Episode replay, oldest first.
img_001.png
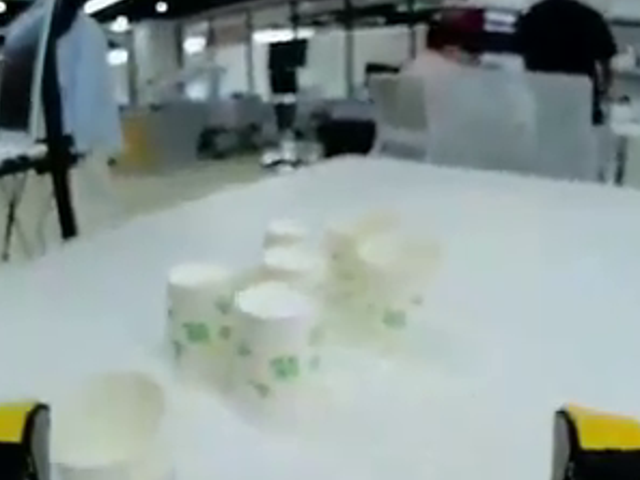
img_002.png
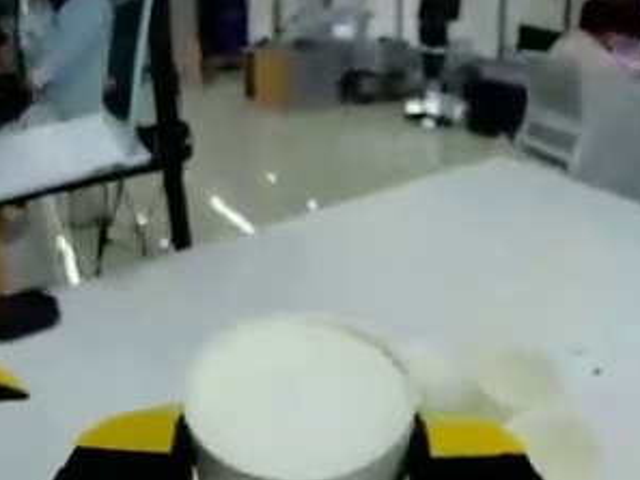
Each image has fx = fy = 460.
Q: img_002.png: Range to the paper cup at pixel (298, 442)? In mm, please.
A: 85 millimeters.
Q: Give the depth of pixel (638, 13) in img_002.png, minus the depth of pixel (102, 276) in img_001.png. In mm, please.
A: 1447 millimeters.
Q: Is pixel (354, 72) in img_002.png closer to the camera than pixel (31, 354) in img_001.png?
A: No.
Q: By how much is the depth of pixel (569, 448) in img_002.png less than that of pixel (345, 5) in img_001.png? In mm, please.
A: 4744 millimeters.
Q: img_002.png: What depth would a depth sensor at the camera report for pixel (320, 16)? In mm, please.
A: 4939 millimeters.
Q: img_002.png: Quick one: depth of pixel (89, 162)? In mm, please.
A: 537 millimeters.
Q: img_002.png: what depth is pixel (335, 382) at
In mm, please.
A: 99 millimeters.
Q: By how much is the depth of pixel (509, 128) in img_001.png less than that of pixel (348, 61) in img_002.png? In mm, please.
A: 3840 millimeters.
